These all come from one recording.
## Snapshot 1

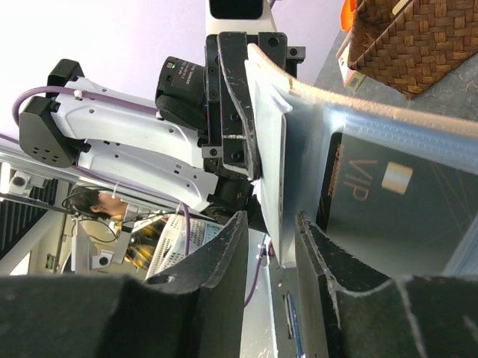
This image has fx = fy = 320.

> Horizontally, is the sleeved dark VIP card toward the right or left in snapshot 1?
Right.
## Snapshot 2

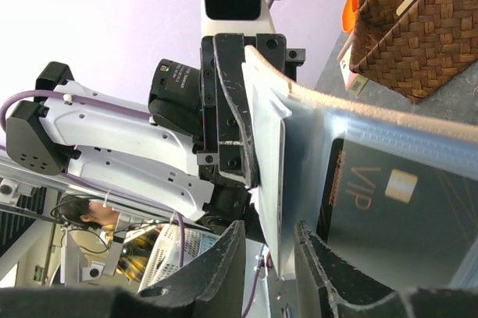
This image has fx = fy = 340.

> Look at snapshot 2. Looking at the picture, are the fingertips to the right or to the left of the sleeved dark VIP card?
Left.
